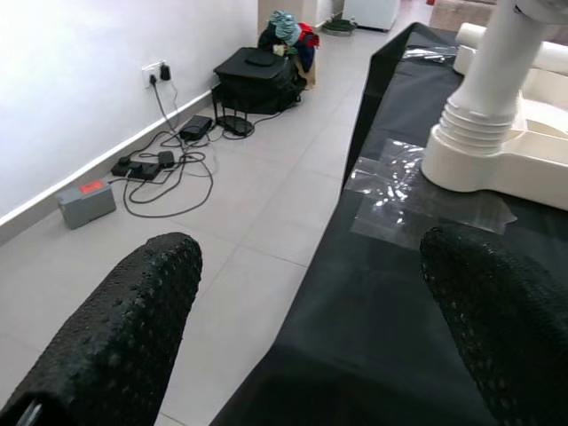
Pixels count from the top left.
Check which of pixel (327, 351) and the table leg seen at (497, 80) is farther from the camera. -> The table leg seen at (497, 80)
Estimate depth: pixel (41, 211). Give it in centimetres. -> Approx. 119.6 centimetres
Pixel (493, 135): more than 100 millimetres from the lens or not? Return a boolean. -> True
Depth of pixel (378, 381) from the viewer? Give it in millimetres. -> Approx. 164 millimetres
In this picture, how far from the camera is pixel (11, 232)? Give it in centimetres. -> Approx. 112.4 centimetres
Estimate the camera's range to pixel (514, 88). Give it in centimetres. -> Approx. 24.7 centimetres
